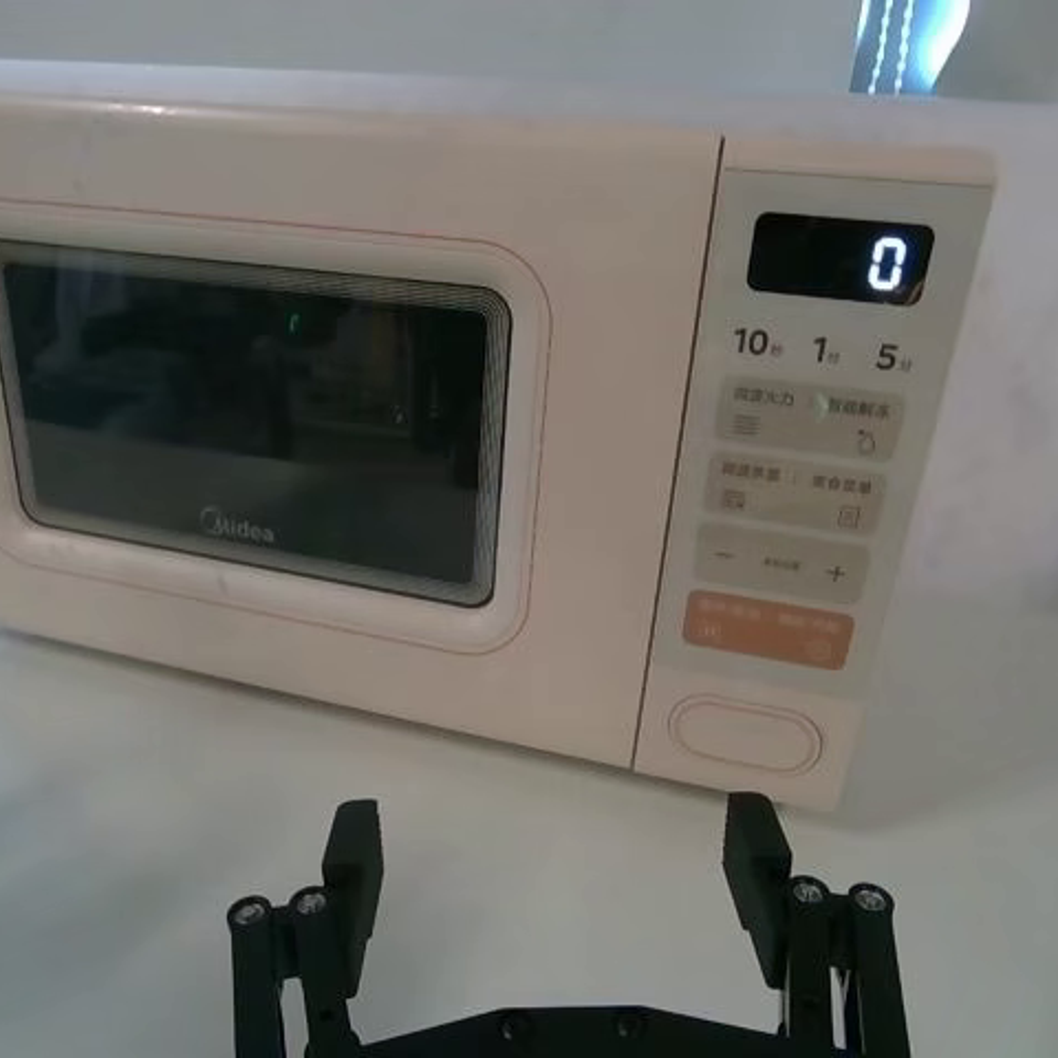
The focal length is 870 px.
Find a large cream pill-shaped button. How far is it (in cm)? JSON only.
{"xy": [730, 732], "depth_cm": 33.7}
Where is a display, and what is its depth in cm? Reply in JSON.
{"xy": [838, 258], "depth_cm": 26.8}
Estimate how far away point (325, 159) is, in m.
0.297
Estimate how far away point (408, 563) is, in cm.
35.6
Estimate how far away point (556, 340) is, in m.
0.302
